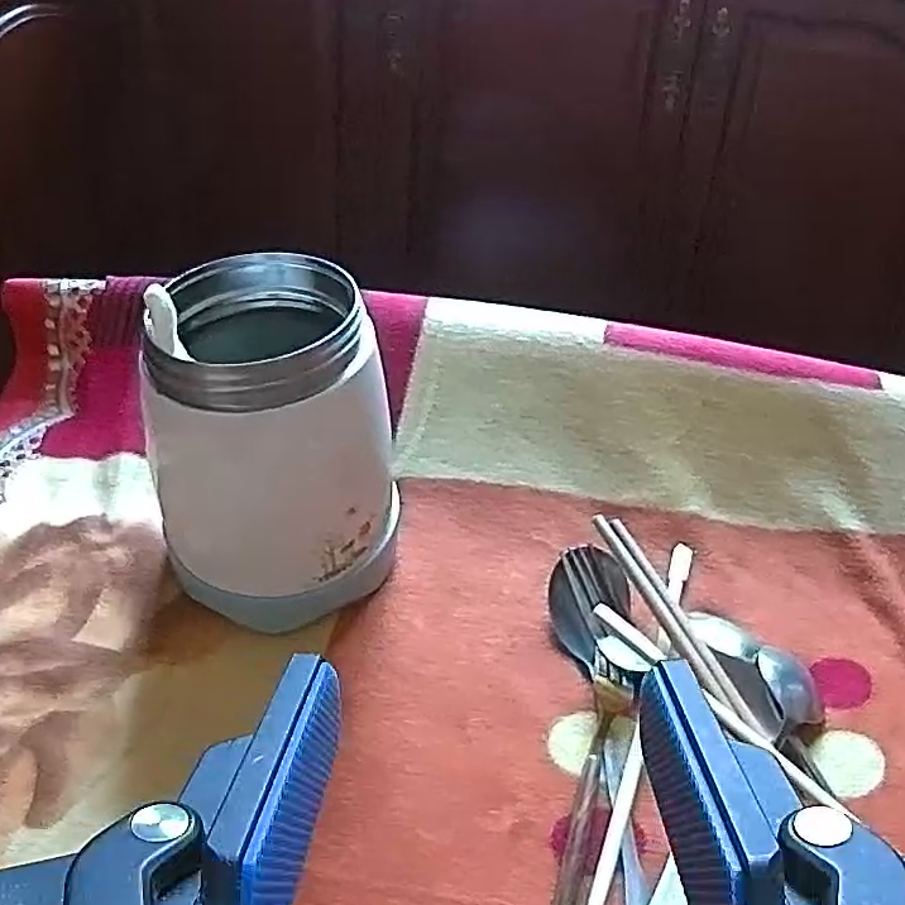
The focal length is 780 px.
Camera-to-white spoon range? The white spoon sits about 24.2cm away.
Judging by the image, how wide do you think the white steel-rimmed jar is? Maybe 9.3cm.
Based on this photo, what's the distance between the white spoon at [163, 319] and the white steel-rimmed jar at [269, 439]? roughly 5.5cm
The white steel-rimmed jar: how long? Roughly 15.2cm.
